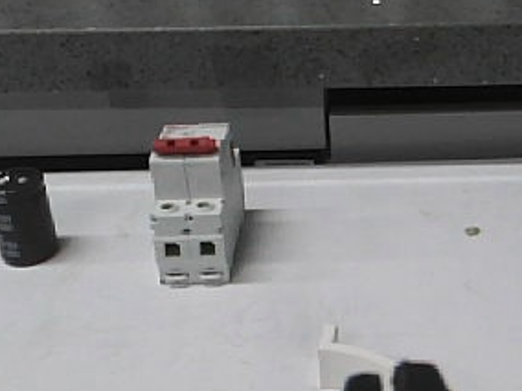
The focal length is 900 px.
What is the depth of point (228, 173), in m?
0.476
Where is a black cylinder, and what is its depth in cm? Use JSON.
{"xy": [15, 193], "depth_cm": 46.8}
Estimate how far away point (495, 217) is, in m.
0.523
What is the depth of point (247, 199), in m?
0.549
